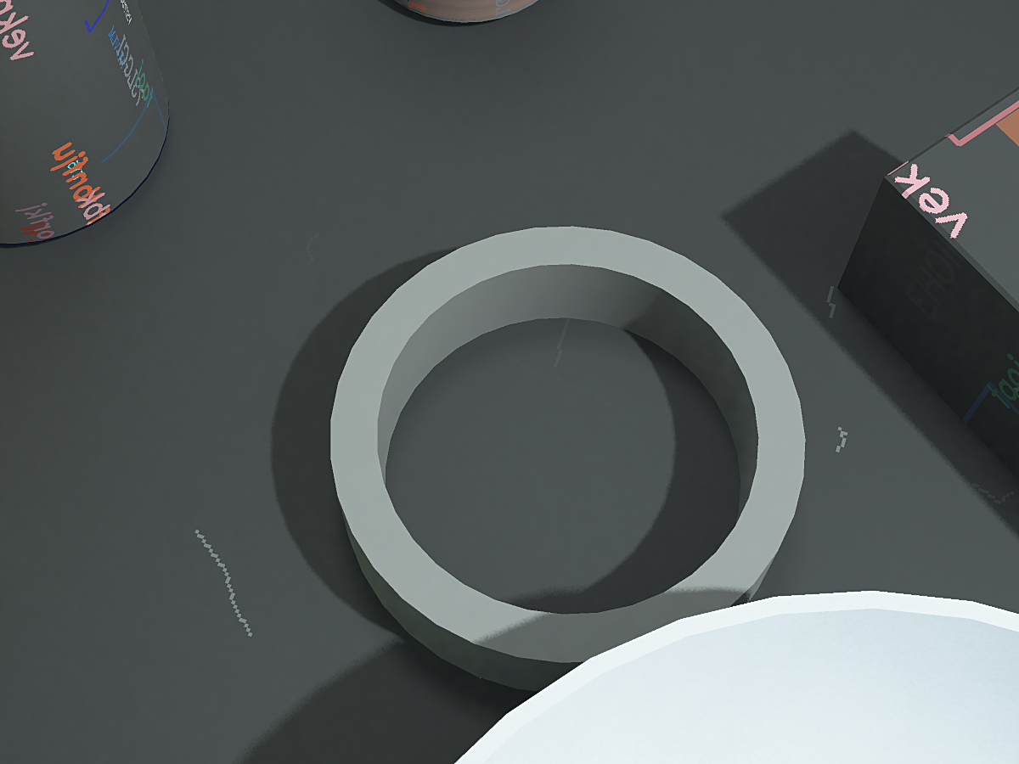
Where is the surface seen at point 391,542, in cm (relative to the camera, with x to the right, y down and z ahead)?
(-2.3, 3.1, 28.5)

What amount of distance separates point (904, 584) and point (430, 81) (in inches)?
6.39

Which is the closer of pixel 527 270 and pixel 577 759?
pixel 577 759

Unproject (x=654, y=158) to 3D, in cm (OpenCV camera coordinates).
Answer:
(3.4, -5.3, 35.2)

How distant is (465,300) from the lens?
1.027ft

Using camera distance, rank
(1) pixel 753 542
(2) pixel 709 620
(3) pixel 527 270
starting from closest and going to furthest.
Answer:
(2) pixel 709 620, (1) pixel 753 542, (3) pixel 527 270

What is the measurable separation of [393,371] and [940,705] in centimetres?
12.3

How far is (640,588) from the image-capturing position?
30.6cm

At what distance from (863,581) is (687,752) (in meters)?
0.067

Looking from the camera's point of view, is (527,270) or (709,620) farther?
(527,270)

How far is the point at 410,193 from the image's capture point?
1.140ft

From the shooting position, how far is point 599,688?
0.792ft

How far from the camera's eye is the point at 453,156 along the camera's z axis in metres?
0.352

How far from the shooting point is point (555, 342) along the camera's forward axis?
331 mm

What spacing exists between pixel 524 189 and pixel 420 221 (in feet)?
0.084

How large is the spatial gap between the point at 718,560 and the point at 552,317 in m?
0.076

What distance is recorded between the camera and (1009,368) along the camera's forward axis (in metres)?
0.296

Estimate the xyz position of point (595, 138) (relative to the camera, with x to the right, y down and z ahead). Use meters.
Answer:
(0.021, -0.058, 0.355)

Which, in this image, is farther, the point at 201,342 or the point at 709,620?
the point at 201,342

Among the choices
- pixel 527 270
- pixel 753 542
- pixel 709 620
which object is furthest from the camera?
pixel 527 270

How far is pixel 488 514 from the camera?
1.028 feet

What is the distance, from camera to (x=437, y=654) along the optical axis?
0.299 metres
